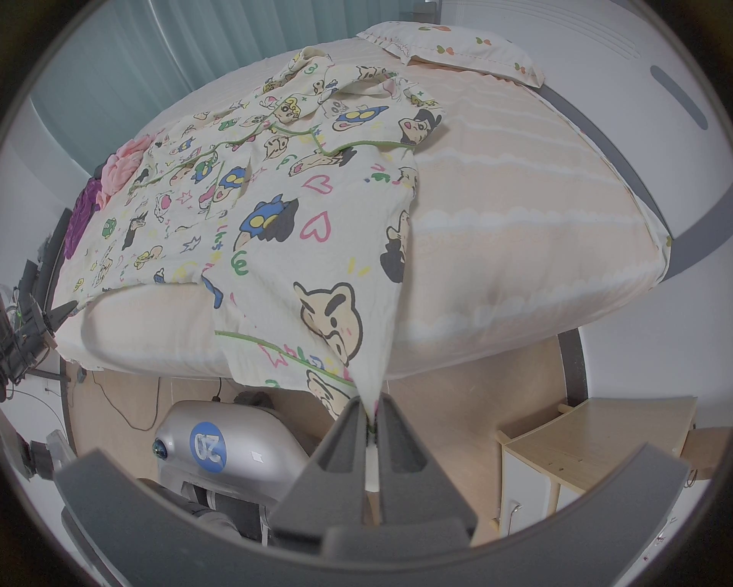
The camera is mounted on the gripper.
Is the surface at (229, 173) in excess of 8.3cm from the lens? Answer yes or no.
Answer: Yes
For my depth test, please say which of the surface at (525, 170) and the surface at (465, 448) is the farther object.
Answer: The surface at (465, 448)
From where the camera stands, is the surface at (196, 193) or the surface at (368, 247) closer?
Answer: The surface at (368, 247)
Quick one: depth of the surface at (251, 145) in centimeters? Round it.
Answer: Around 18cm
